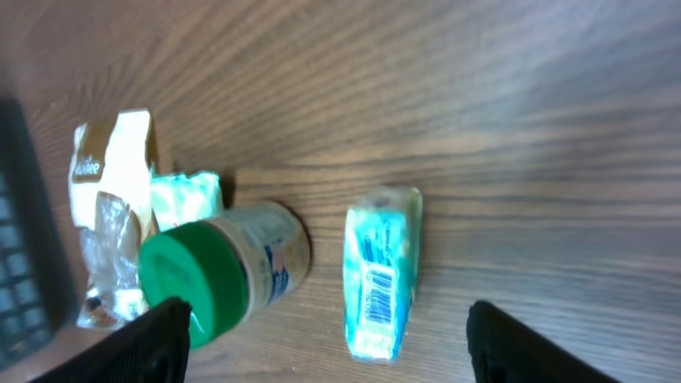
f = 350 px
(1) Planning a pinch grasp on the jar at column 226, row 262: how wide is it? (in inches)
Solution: 2.3 inches
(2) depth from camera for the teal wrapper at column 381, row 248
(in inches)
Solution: 5.9 inches
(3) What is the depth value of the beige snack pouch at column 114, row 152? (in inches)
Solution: 12.0 inches
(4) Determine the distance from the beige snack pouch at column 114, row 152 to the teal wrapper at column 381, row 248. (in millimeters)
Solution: 275 millimeters
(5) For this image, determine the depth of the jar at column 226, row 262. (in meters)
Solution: 0.178 meters
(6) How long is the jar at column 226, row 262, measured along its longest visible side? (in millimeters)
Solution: 98 millimeters
